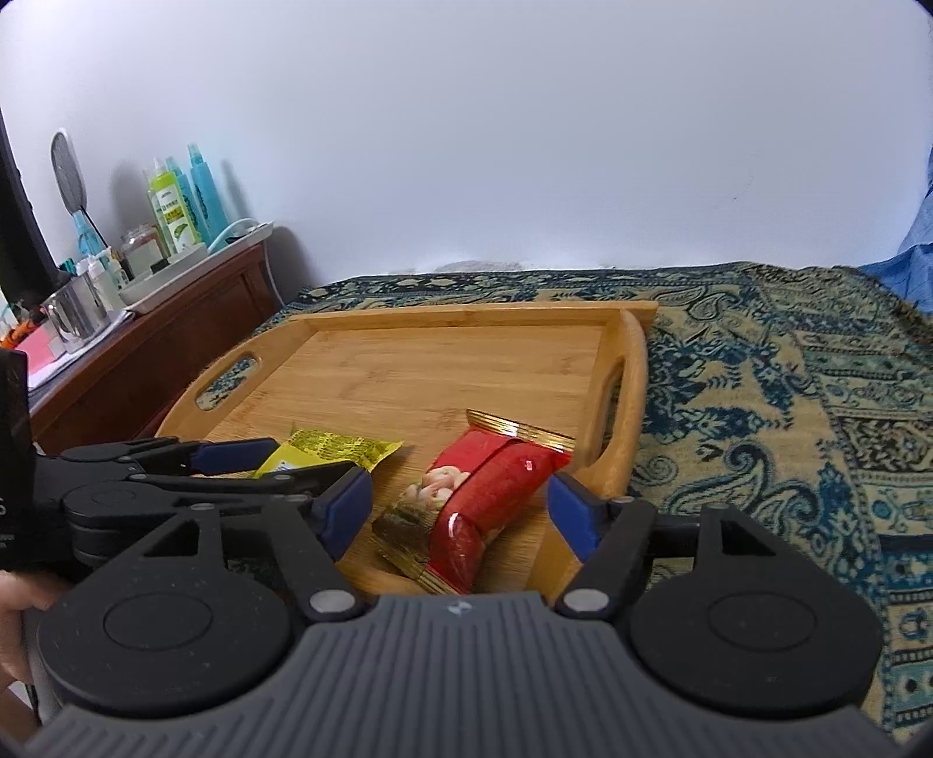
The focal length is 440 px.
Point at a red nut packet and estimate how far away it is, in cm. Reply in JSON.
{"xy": [435, 533], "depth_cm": 16.7}
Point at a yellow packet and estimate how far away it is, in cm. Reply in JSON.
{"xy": [309, 446], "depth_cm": 26.0}
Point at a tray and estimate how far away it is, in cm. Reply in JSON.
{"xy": [380, 372], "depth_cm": 34.8}
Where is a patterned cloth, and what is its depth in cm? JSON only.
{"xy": [792, 385], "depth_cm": 22.6}
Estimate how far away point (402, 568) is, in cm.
17.4
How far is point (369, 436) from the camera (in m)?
0.282
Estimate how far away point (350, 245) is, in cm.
66.3
